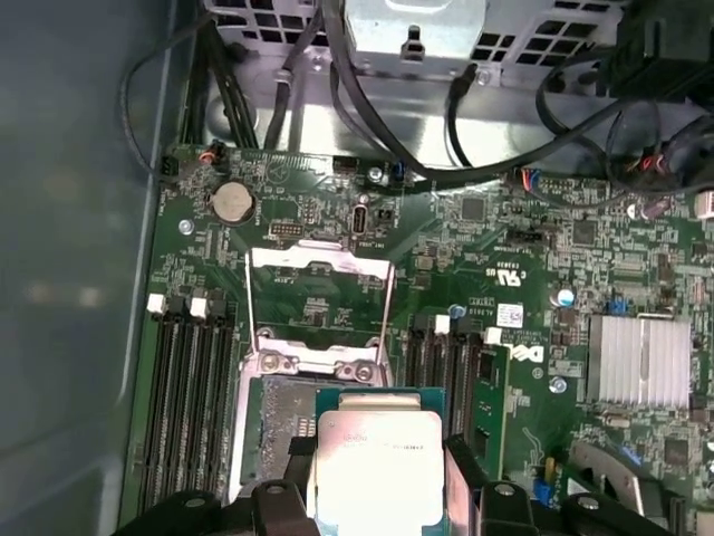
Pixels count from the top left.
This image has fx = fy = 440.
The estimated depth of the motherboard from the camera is 22.7 cm.
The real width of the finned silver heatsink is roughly 4.6 cm.
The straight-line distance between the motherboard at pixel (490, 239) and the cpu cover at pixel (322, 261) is 8.6 cm.
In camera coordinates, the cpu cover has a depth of 22.3 cm.
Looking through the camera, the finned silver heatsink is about 21.0 cm away.
